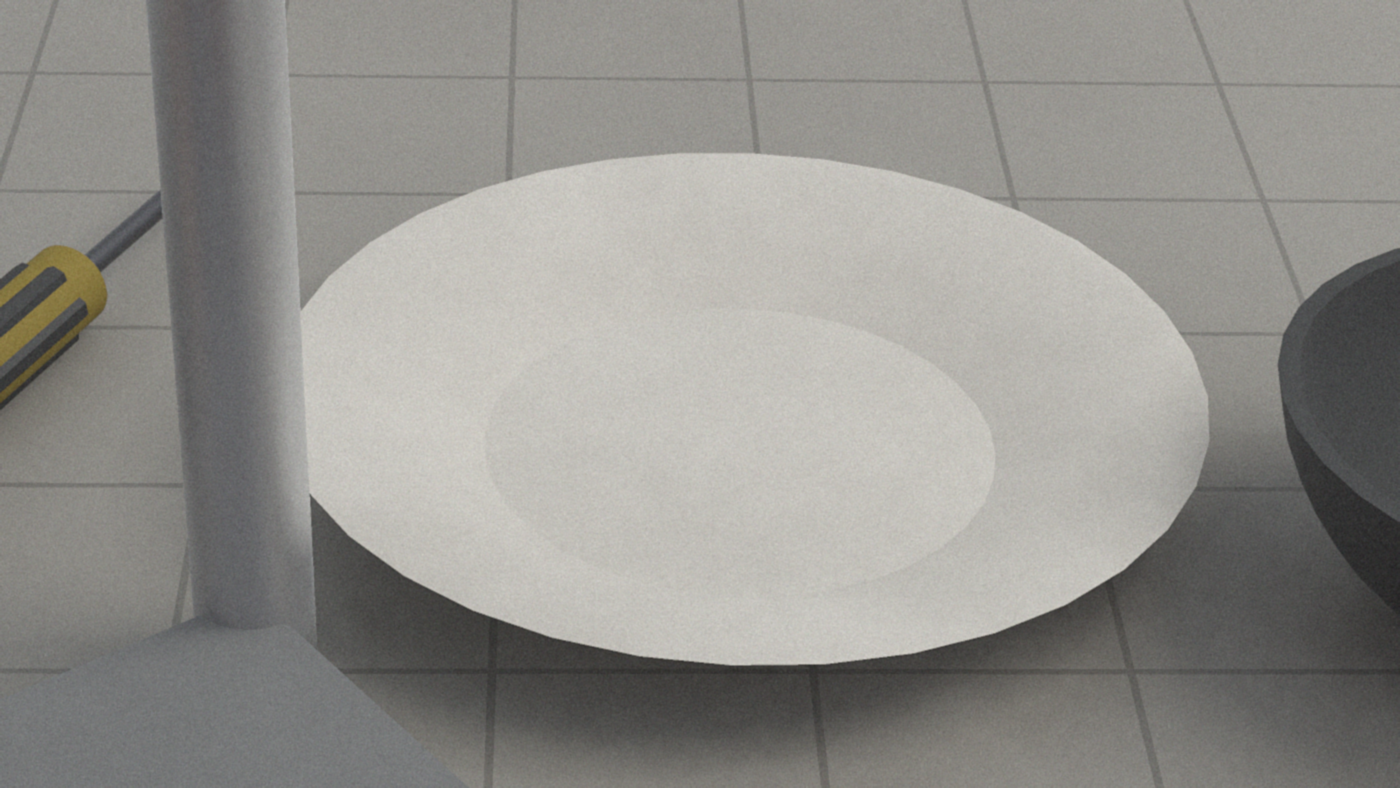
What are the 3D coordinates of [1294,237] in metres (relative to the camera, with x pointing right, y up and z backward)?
(0.106, 0.028, -0.539)

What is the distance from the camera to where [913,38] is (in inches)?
23.64

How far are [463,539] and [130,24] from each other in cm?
20.1

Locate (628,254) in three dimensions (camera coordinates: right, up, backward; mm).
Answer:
(-12, 23, -507)

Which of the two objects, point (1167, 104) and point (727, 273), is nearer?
point (727, 273)

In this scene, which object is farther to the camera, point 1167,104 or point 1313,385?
point 1167,104

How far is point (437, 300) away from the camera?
1.605 feet

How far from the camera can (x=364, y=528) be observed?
0.429 meters

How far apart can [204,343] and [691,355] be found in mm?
119

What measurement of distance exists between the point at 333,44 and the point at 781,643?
0.729ft

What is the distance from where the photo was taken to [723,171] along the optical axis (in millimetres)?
521

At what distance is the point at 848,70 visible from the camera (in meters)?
0.588

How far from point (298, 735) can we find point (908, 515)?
10.6 centimetres

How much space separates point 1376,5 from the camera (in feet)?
2.032

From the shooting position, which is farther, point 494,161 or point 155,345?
point 494,161

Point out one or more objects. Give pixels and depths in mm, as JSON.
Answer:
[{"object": "plate", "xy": [746, 409], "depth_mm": 480}]

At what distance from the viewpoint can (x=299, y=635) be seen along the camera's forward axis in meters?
0.415

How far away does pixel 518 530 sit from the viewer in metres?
0.448
